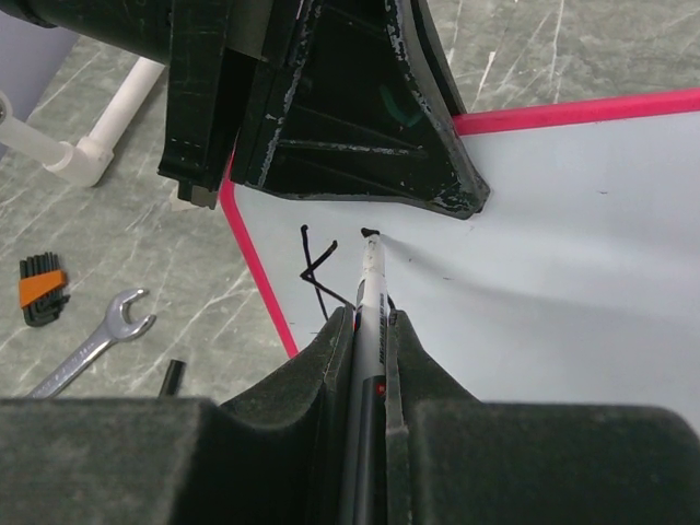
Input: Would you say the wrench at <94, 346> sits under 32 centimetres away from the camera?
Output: no
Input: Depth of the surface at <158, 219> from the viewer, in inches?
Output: 19.6 inches
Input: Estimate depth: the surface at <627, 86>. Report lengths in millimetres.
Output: 399 millimetres
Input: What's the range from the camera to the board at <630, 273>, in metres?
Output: 0.183 metres
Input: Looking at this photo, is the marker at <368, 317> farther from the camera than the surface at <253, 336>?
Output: no
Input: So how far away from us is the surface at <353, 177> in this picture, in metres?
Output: 0.157 metres
